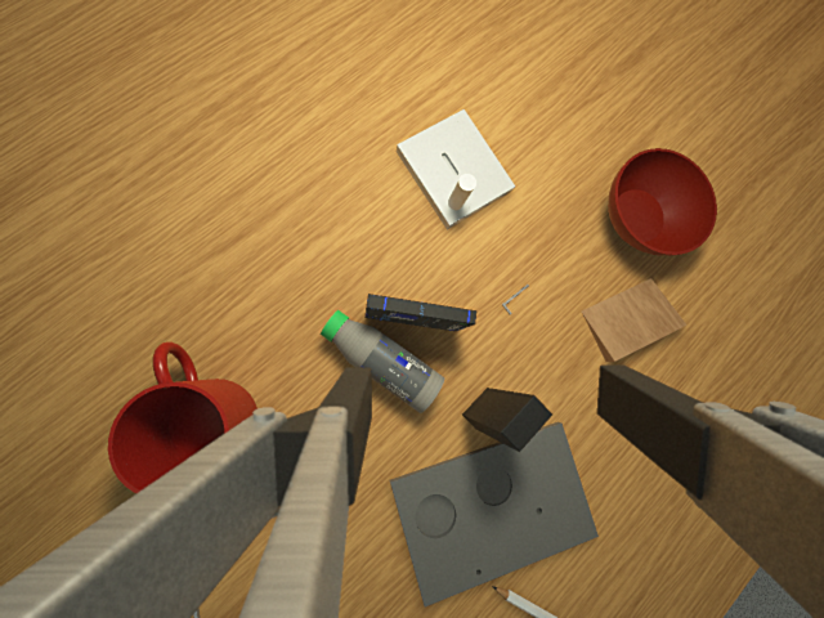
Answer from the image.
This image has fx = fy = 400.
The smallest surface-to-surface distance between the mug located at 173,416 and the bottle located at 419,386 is 9 cm.
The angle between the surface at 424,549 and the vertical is 90 deg.
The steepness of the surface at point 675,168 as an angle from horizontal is 70 deg.
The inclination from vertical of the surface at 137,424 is 0 deg.
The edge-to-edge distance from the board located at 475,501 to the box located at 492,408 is 2 cm.
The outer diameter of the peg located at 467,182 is 2 cm.
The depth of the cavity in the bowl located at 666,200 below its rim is 4 cm.
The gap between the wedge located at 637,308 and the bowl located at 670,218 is 3 cm.
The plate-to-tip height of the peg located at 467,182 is 5 cm.
